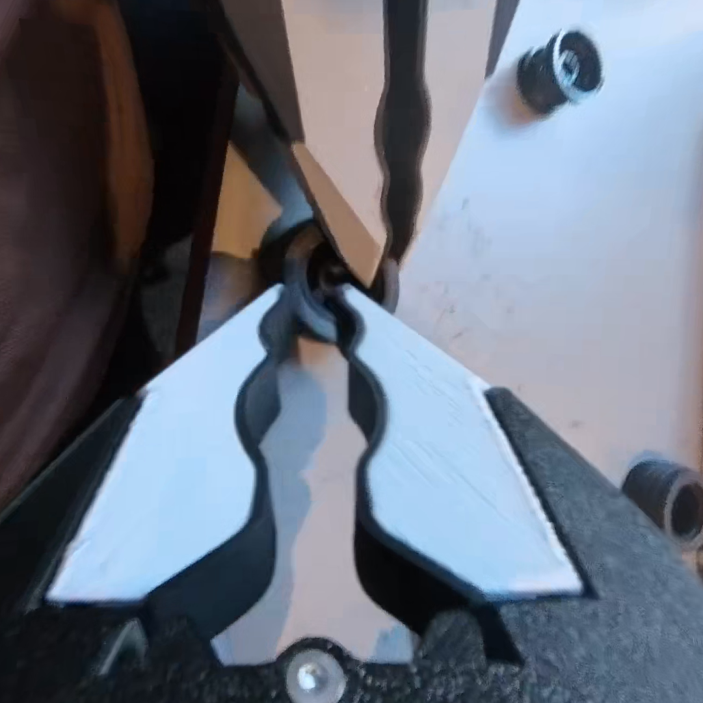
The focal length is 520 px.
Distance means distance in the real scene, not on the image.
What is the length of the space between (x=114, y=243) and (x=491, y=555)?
5.68 inches

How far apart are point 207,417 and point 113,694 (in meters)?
0.04

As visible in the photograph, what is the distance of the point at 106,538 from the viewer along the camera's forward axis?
0.07m

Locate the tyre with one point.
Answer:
(281,244)

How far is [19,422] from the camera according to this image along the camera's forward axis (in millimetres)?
141

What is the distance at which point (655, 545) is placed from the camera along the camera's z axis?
0.239 feet

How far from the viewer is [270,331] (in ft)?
0.38

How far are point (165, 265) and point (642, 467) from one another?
0.871 ft

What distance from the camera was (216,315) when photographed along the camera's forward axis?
175mm

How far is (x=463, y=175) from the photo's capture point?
0.22m

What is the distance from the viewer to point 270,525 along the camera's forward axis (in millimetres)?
80

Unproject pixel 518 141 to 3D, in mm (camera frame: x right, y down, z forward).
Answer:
(72, -93, 237)

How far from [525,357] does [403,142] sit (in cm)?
12.8

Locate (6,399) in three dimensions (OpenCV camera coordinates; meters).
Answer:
(-0.088, 0.012, 0.128)

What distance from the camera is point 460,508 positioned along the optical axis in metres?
0.08
